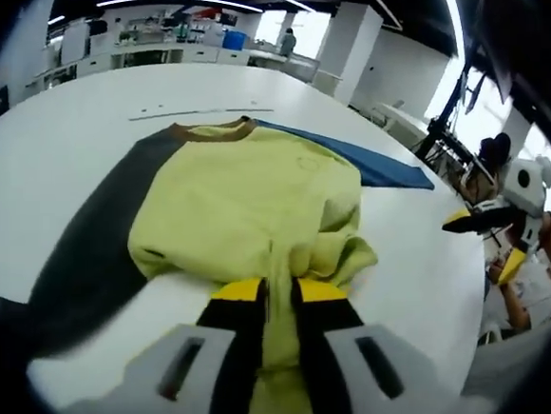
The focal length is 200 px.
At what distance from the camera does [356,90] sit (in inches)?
170.06

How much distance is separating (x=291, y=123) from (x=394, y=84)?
5025 mm

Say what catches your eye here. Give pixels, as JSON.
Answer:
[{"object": "grey-and-blue template", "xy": [87, 257]}]

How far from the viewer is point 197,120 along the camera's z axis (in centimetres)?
28.6

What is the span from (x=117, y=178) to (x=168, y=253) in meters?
0.11

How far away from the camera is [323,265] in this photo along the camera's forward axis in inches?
4.75

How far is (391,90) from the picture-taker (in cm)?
362.1

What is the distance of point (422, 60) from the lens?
8.882 feet

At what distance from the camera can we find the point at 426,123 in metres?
3.28

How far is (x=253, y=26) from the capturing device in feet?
14.11

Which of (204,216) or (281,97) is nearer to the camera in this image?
(204,216)

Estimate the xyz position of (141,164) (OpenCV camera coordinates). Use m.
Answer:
(-0.144, -0.044, 0.176)

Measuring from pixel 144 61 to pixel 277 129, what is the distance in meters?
3.12

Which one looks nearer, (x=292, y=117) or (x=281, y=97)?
(x=292, y=117)

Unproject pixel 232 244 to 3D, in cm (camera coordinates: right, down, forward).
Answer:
(-3.0, 2.6, 13.7)

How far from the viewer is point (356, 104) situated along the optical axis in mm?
4455

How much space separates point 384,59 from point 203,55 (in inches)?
173.42

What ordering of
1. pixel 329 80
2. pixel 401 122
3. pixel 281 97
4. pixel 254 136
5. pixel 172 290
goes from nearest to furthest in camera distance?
pixel 172 290 → pixel 254 136 → pixel 281 97 → pixel 401 122 → pixel 329 80
